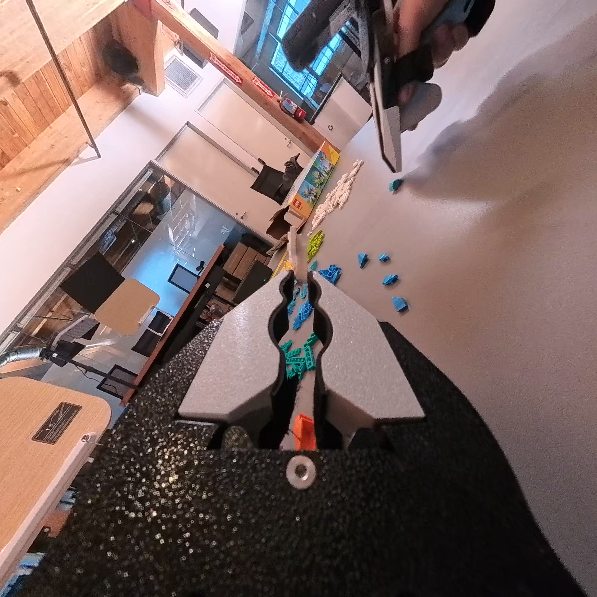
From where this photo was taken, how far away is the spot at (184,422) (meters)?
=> 0.06 m
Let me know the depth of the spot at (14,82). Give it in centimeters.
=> 221 cm
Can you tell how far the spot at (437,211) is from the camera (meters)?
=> 0.22 m
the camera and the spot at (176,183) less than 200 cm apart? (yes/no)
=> no
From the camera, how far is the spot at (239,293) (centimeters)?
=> 64 cm
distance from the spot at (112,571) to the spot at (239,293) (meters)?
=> 0.62 m
